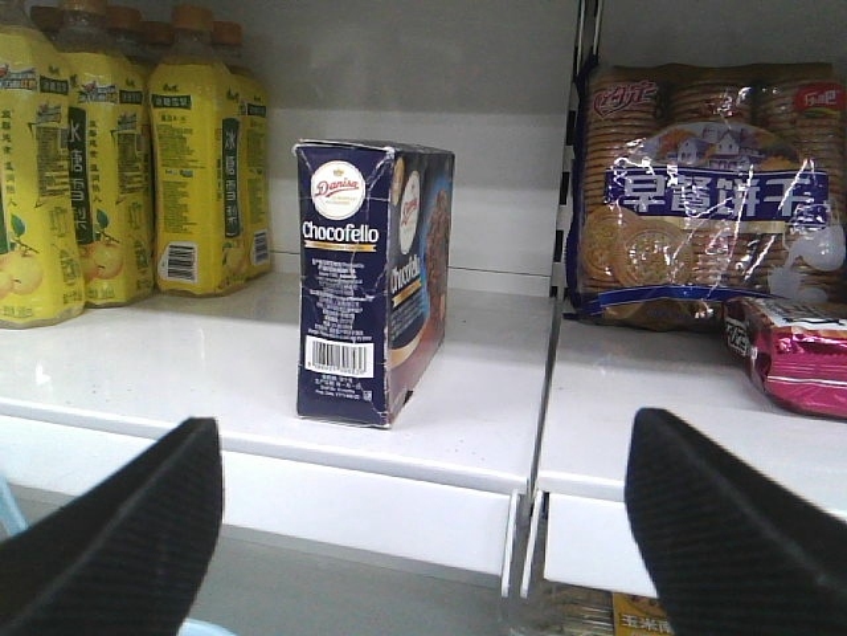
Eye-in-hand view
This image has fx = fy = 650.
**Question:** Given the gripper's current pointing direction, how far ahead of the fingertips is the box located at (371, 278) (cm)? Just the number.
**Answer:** 15.4

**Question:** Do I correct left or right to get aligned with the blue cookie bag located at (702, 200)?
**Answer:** right

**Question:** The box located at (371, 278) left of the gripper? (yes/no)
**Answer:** yes

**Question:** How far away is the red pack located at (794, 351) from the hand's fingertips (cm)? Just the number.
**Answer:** 24.7

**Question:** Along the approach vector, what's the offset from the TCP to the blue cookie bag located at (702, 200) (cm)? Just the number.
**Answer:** 33.4

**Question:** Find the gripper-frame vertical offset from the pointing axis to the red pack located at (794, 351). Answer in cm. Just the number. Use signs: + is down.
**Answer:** 5.8

